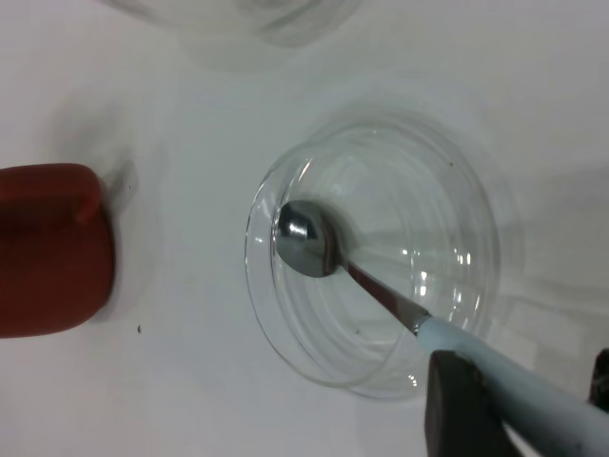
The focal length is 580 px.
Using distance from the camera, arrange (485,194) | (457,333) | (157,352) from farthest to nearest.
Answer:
(157,352)
(485,194)
(457,333)

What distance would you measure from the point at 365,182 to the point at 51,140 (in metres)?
0.28

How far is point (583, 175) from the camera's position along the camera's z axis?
140 mm

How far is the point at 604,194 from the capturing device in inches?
5.38

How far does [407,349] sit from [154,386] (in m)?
0.17

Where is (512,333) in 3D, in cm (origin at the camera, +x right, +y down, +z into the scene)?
(5.7, 2.7, 15.6)

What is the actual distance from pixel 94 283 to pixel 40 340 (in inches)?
6.10

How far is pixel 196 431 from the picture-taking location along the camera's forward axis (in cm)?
28.0

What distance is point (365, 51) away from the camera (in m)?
0.19

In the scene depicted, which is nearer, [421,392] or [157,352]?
[421,392]

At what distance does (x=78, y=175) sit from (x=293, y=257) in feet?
0.46

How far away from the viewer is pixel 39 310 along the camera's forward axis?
1.001ft

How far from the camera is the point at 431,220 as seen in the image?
0.567ft

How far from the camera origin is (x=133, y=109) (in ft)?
1.01

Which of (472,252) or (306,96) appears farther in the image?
(306,96)

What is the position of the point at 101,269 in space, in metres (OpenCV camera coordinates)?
(-0.109, 0.020, 0.320)

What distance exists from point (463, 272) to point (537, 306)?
0.073ft

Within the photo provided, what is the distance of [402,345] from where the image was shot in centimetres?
18.4

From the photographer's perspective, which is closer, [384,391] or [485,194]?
[485,194]

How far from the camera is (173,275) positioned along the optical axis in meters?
0.29

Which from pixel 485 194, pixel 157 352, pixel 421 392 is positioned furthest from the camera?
pixel 157 352

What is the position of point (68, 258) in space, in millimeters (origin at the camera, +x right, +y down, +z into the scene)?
(-121, 13, 306)

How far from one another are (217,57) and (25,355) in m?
0.34
